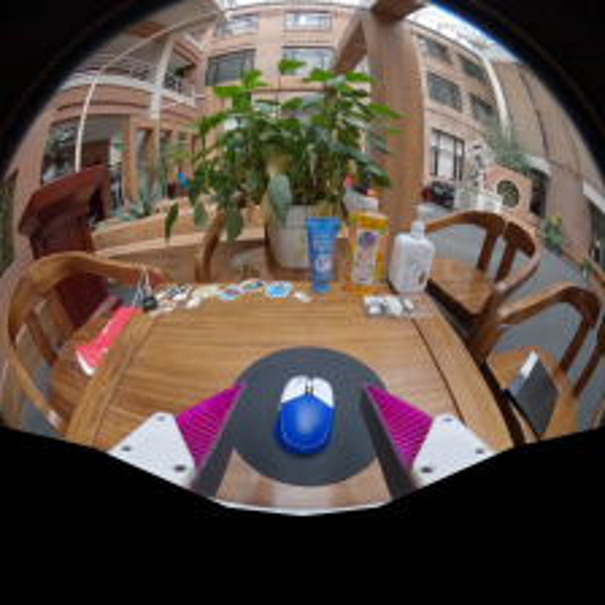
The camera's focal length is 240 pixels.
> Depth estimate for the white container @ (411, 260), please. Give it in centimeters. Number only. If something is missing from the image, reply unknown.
46
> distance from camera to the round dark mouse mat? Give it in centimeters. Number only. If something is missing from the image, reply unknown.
34
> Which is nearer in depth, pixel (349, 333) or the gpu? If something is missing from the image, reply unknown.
unknown
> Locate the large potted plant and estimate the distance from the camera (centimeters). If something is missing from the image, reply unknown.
(271, 149), 68 centimetres
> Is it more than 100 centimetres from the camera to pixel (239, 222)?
No
